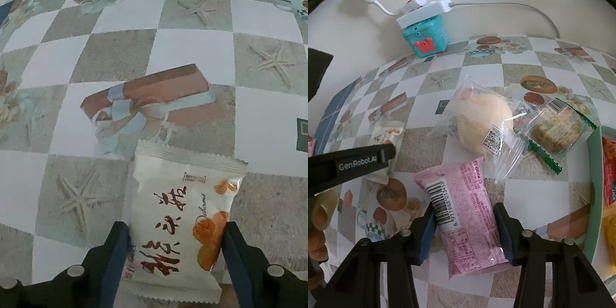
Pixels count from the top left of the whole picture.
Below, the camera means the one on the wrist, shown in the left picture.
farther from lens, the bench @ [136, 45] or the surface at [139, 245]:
bench @ [136, 45]
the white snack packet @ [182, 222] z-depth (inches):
4.5
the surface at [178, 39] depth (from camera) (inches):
6.9
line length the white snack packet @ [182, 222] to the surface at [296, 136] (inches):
3.8
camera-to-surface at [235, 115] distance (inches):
5.8
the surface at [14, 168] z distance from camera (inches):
6.5
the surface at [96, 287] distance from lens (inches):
2.8
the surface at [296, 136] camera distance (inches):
5.3
